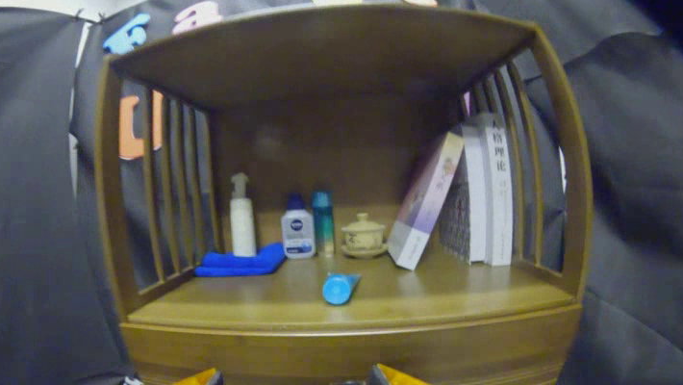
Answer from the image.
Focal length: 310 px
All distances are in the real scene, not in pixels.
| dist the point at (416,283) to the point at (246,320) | 21.9 centimetres. |
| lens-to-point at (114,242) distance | 28.7 centimetres. |
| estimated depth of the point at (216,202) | 60.8 centimetres. |
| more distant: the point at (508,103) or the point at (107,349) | The point at (107,349). |
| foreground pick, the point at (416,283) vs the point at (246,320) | The point at (246,320). |
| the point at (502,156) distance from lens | 43.5 centimetres. |
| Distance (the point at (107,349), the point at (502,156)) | 141.2 centimetres. |
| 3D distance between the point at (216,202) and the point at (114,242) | 32.3 centimetres. |
